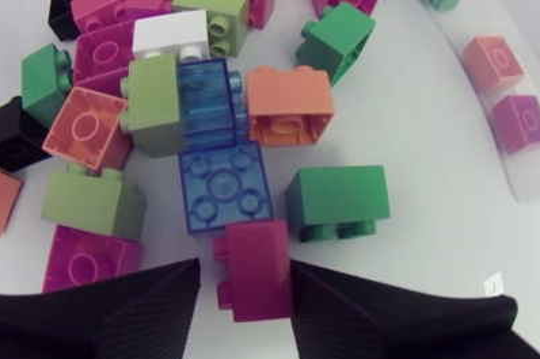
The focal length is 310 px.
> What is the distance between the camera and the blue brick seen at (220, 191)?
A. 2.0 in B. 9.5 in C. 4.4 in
C
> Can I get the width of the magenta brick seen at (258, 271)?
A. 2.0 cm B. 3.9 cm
A
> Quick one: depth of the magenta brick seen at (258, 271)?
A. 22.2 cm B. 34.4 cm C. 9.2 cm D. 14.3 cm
C
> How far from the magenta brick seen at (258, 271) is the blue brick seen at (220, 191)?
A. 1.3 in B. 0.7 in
A
